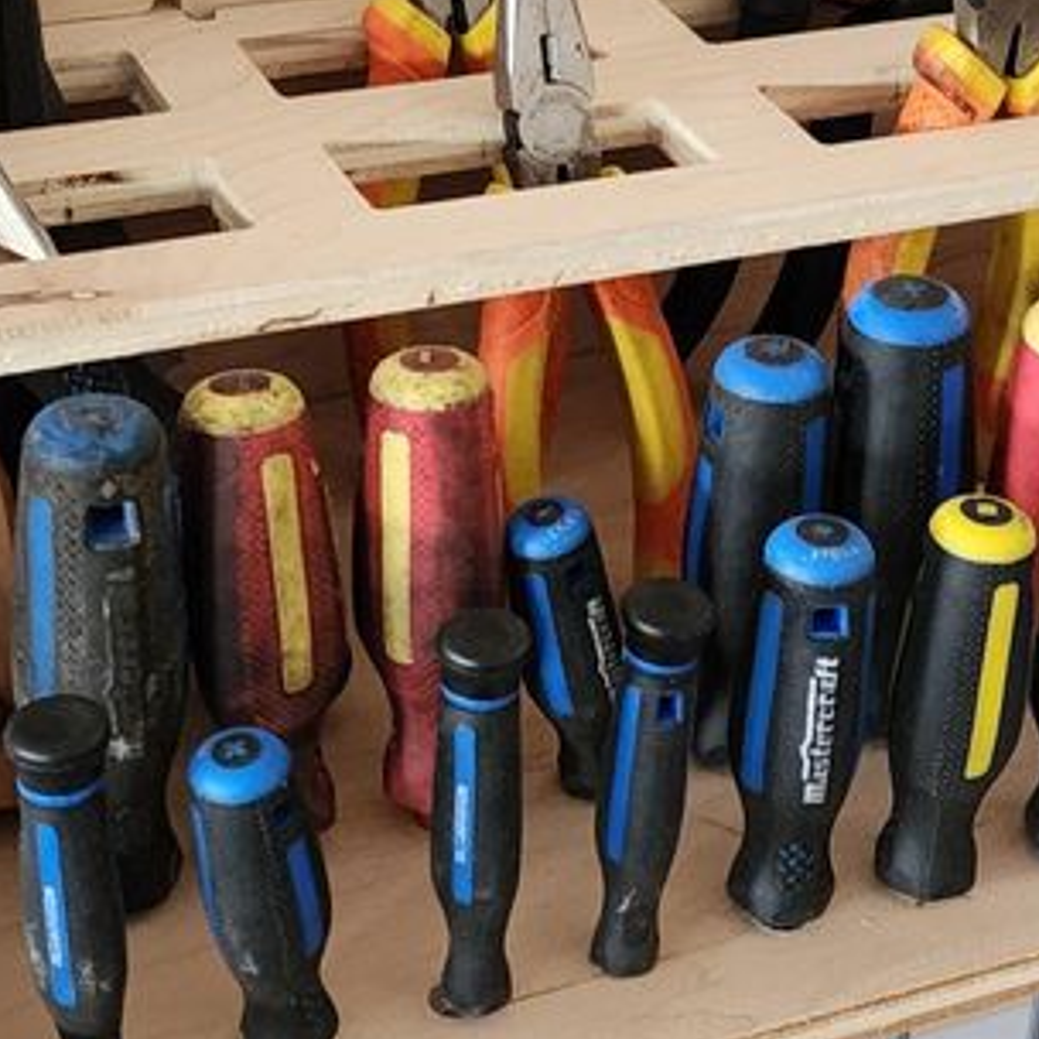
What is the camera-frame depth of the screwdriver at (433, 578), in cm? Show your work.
Edge pixels: (427, 344), (427, 822)
Actual size parallel to the image plane ≈ 14.3 cm
Size in pixels = 822 - 344 = 478 px
Focal length ≈ 2760 px
Depth = focal length · actual size / size in pixels = 2760 · 14.3 / 478 = 82.6 cm
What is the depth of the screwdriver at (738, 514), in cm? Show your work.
Edge pixels: (774, 336), (722, 767)
Actual size parallel to the image plane ≈ 13.4 cm
Size in pixels = √((774 - 722)² + (767 - 336)²) = 434 px
Depth = focal length · actual size / size in pixels = 2760 · 13.4 / 434 = 85.2 cm
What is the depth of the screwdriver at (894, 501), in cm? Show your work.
Edge pixels: (877, 281), (877, 734)
Actual size parallel to the image plane ≈ 14.2 cm
Size in pixels = 734 - 281 = 453 px
Depth = focal length · actual size / size in pixels = 2760 · 14.2 / 453 = 86.5 cm
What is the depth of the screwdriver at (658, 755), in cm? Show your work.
Edge pixels: (671, 577), (621, 979)
Actual size parallel to the image plane ≈ 11.8 cm
Size in pixels = √((671 - 621)² + (979 - 577)²) = 405 px
Depth = focal length · actual size / size in pixels = 2760 · 11.8 / 405 = 80.4 cm
